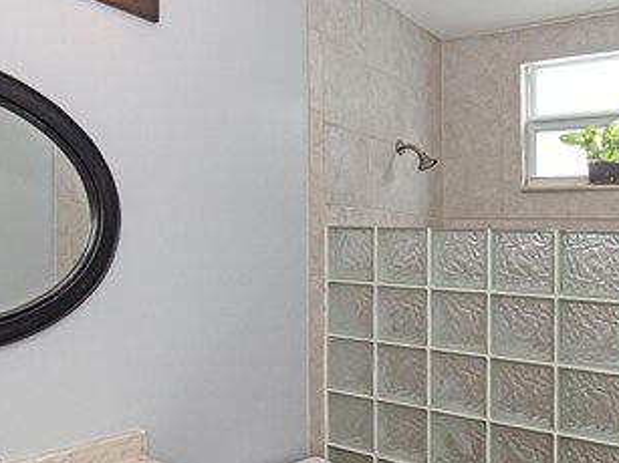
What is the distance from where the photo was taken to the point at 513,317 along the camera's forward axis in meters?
1.78

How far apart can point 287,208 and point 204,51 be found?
21.5 inches

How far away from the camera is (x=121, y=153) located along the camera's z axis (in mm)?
1572

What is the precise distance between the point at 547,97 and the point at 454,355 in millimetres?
1495

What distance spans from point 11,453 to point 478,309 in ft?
4.16

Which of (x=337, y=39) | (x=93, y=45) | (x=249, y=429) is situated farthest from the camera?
(x=337, y=39)

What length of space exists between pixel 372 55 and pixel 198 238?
117 centimetres

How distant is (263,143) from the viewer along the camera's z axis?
77.6 inches

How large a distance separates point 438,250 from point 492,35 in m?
1.43

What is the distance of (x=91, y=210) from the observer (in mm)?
1484

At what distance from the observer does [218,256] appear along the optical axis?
5.95 feet

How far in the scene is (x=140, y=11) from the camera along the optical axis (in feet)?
5.26

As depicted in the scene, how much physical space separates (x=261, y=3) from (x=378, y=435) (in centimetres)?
144

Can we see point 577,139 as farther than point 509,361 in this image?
Yes

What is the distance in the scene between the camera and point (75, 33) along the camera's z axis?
4.87 feet

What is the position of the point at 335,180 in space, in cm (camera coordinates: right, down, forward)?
(10, -18, 227)

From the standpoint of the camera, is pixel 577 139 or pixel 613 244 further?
pixel 577 139

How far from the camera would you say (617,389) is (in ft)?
5.20

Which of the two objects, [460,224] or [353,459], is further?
[460,224]

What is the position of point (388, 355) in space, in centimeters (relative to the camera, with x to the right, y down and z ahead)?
(26, 41, 204)

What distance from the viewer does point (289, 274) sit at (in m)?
2.06

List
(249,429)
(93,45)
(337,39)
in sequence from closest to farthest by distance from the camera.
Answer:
1. (93,45)
2. (249,429)
3. (337,39)

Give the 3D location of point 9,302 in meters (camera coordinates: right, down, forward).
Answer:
(-0.62, 0.15, 1.34)
